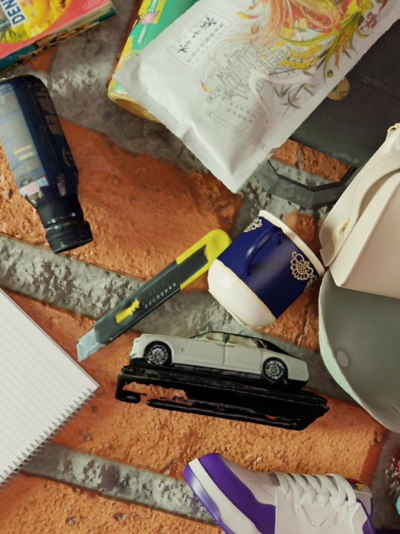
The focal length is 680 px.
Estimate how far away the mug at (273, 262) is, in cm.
63.3
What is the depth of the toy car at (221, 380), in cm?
64.6
